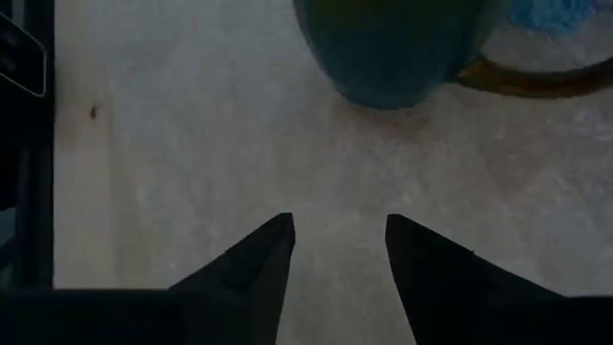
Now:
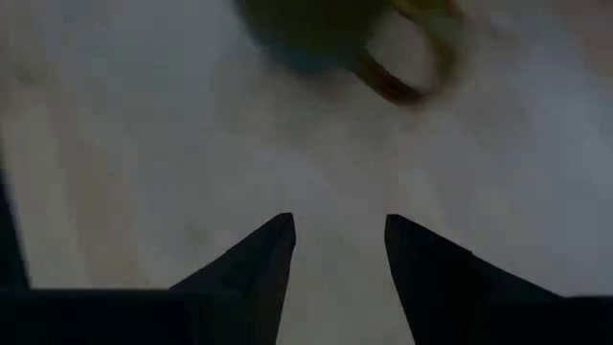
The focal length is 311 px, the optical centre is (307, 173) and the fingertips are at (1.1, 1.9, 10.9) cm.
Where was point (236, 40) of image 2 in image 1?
[307, 78]
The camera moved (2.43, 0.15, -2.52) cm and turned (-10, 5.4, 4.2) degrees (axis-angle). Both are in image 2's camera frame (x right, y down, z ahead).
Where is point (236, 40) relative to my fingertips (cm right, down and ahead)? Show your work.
Match in image 1: (307, 78)
Lens distortion: small
With the camera's turn undone = (307, 78) rotated by (10, -5.4, -4.2) degrees = (267, 15)
Disparity in x = 267 - 236 = 31 px
Pixels from centre = 267 - 307 = -40 px
Depth = (focal length · move right - pixels from centre · move ahead) / disparity = (311 · 2.43 - (-40) · (-2.52)) / 31 = (755.73 - 100.8) / 31 = 654.93 / 31 = 21.1 cm
Right of the camera = (x - centre x) · depth / focal length = (236 - 307) · 21.1 / 311 = -4.8 cm
Down from the camera = (y - centre y) · depth / focal length = (40 - 173) · 21.1 / 311 = -9.0 cm
From the fingertips = (right, down, depth) - fingertips = (-4.8, -9.0, 21.1) - (1.1, 1.9, 10.9) = (-5.9, -10.9, 10.2) cm
Between the fingers? no
